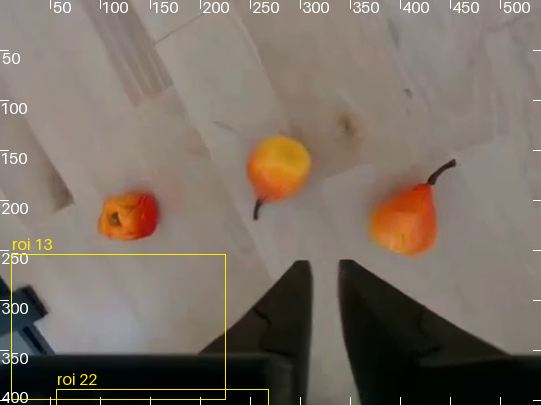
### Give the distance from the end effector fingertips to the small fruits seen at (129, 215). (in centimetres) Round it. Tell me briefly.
14 cm, roughly.

